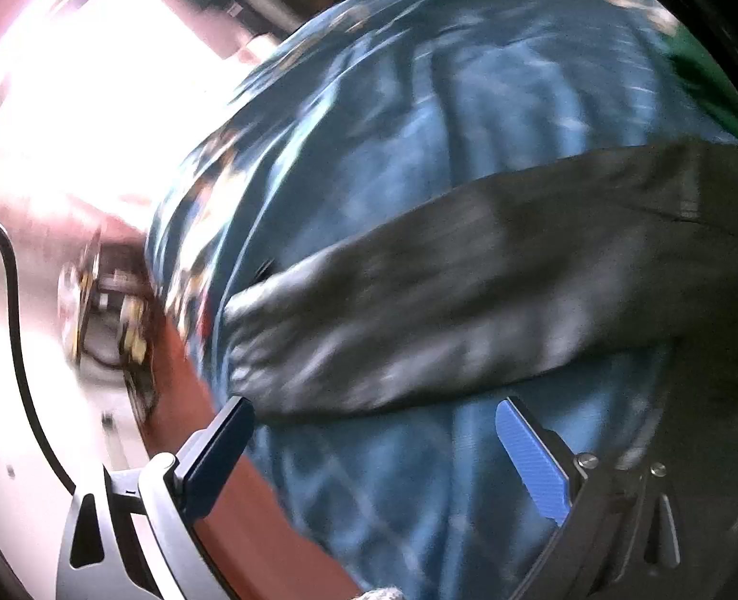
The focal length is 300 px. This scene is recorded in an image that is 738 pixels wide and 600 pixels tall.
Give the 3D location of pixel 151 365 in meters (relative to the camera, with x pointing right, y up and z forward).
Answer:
(-1.279, -0.369, 1.329)

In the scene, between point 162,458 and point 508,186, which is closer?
point 162,458

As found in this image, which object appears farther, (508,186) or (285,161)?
(285,161)

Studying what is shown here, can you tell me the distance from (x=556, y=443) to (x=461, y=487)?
84 mm

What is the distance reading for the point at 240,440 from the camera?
0.308ft

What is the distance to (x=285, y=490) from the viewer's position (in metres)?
0.173

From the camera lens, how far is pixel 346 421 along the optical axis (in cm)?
17.3

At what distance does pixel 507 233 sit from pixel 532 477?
132mm

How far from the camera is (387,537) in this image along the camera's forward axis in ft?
0.440

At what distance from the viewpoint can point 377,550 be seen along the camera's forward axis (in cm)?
13.4

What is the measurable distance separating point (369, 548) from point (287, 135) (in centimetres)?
35.9

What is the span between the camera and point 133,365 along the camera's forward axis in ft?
4.189

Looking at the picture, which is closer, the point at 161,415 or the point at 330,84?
the point at 330,84

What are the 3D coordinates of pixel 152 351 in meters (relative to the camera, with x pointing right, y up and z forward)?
(-1.272, -0.288, 1.344)

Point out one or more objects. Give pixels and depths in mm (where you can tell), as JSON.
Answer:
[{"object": "black cable", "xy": [17, 322]}, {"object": "blue plaid bedspread", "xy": [419, 131], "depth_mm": 204}]

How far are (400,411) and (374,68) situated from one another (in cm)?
32.1

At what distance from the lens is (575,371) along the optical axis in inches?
5.15

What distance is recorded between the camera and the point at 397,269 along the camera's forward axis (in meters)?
0.179
